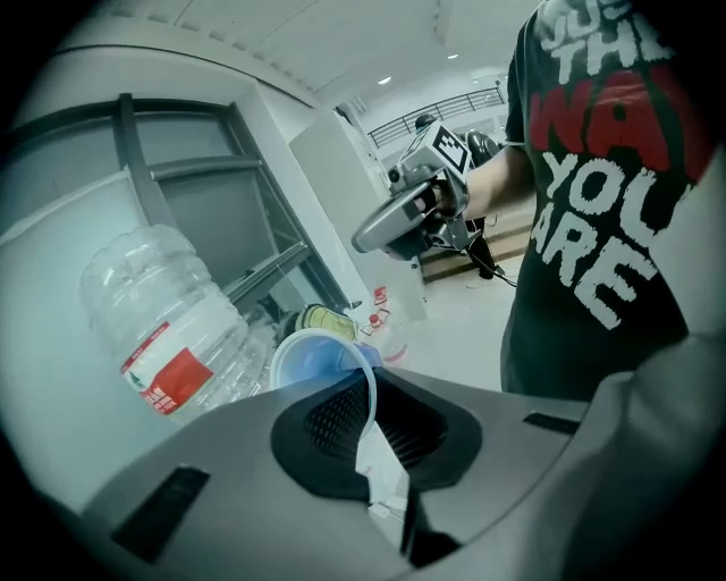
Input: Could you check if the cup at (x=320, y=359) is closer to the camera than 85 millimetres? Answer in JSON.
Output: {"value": false}
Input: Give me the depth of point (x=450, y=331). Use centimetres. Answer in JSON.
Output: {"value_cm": 127.5}
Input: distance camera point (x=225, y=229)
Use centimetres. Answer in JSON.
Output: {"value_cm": 87.0}
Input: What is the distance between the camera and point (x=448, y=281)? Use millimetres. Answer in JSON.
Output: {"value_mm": 1783}
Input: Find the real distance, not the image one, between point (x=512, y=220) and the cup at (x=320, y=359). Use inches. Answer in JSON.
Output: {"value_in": 103.9}
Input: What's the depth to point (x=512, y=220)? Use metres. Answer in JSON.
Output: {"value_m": 1.689}
